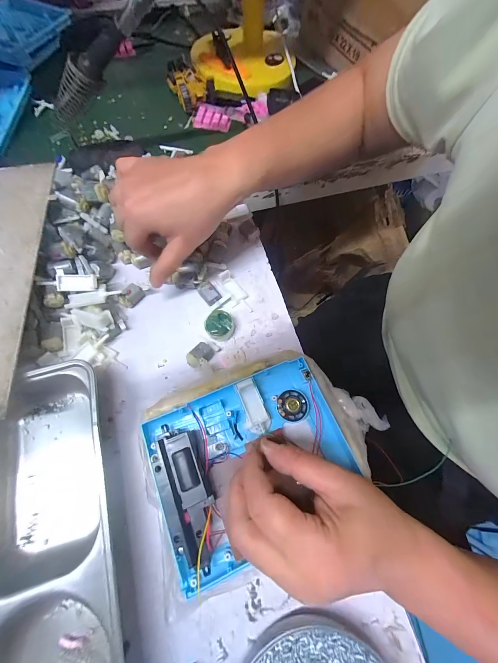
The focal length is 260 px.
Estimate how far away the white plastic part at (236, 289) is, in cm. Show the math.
Endpoints: (219, 274), (252, 312)
Real size ≈ 6.3 cm
Apparent size = √((252 − 219)² + (312 − 274)²) = 50 px
Distance from the camera = focal length × real size ÷ apparent size = 260 × 6.3 ÷ 50 = 32.8 cm
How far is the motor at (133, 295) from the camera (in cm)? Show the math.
Endpoints: (122, 305), (140, 287)
Real size ≈ 3.1 cm
Apparent size = √((140 − 122)² + (305 − 287)²) = 25 px
Distance from the camera = focal length × real size ÷ apparent size = 260 × 3.1 ÷ 25 = 32.2 cm
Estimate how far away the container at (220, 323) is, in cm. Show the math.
Endpoints: (220, 309), (220, 341)
Real size ≈ 3.8 cm
Apparent size = 341 − 309 = 32 px
Distance from the camera = focal length × real size ÷ apparent size = 260 × 3.8 ÷ 32 = 30.9 cm
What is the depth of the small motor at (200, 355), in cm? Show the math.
Endpoints: (189, 366), (212, 345)
Real size ≈ 3.4 cm
Apparent size = √((212 − 189)² + (366 − 345)²) = 31 px
Distance from the camera = focal length × real size ÷ apparent size = 260 × 3.4 ÷ 31 = 28.5 cm
